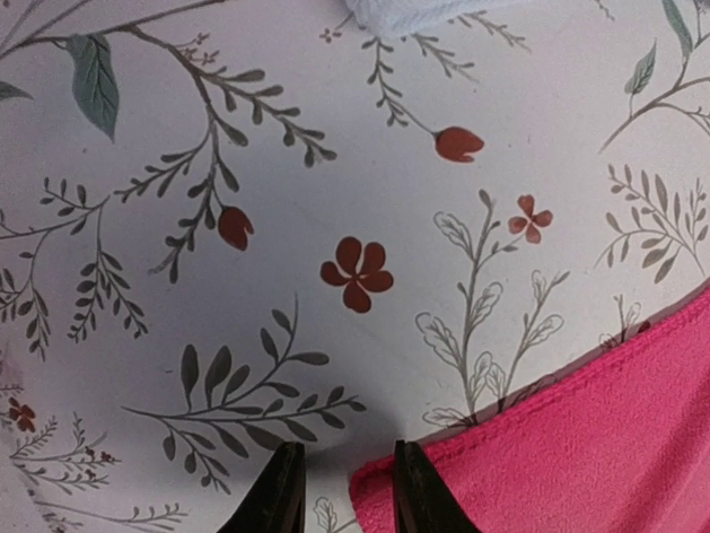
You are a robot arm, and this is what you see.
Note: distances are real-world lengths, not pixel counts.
- spatial distance point (566,323) to point (673,390): 6 centimeters
- point (366,163) / point (391,282) distance: 3 centimeters
- sensor-to-point (566,323) distance: 9 centimeters
- distance between point (560,514) and point (253,404): 11 centimeters
